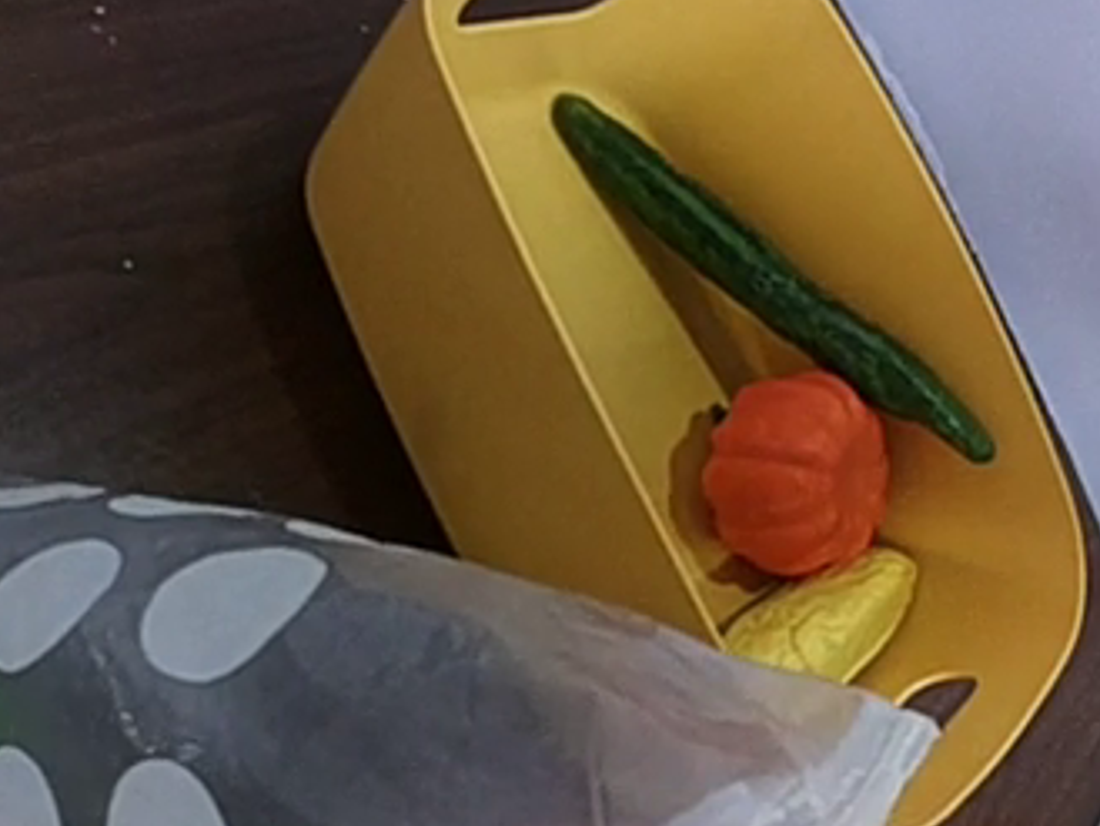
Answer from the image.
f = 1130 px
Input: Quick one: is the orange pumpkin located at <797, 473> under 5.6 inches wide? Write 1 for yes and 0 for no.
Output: 1
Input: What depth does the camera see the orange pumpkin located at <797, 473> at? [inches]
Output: 16.5 inches
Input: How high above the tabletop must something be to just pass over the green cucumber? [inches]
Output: 3.3 inches
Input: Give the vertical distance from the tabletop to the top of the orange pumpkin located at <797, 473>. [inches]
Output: 2.7 inches
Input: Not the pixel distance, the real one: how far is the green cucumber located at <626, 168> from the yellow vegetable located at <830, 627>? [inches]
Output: 8.0 inches
